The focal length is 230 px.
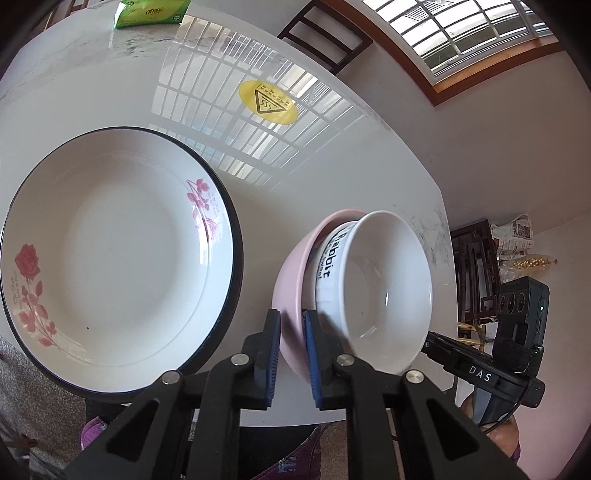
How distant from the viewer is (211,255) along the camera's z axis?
0.145 metres

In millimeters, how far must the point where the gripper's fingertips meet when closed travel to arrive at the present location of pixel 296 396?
117

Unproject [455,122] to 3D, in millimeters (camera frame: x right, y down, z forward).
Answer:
(984, -795, 911)

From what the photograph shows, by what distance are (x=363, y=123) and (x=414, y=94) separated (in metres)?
0.856

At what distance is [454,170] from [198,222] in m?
1.775

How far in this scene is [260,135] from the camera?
0.243 metres

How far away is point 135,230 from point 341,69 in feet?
3.757

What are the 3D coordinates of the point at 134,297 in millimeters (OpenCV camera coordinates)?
(-103, 28, 122)

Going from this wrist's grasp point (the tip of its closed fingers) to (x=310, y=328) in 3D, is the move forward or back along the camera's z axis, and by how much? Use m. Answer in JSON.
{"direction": "back", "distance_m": 0.032}

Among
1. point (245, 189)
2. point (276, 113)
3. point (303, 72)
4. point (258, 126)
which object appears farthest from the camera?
point (303, 72)

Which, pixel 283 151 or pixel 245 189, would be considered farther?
pixel 283 151

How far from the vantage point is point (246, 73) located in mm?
263

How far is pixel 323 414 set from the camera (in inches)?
7.93

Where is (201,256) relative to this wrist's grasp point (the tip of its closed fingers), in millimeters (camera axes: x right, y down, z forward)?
(-61, -34, 16)

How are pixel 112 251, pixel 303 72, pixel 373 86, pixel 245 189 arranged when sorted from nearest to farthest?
1. pixel 112 251
2. pixel 245 189
3. pixel 303 72
4. pixel 373 86

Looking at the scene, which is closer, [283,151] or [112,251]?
[112,251]

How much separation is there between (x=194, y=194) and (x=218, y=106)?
153 millimetres

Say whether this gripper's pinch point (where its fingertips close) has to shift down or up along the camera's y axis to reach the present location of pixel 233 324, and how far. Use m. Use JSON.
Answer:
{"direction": "down", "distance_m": 0.021}

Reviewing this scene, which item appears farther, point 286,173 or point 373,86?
point 373,86

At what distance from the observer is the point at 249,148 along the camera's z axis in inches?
9.04

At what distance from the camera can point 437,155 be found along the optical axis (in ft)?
3.909

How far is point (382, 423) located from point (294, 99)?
40.0 cm

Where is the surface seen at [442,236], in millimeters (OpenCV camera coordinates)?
(453, -58, 570)

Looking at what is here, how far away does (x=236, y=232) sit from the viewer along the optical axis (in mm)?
153

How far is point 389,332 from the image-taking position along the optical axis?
0.572 feet

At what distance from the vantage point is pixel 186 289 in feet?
0.456
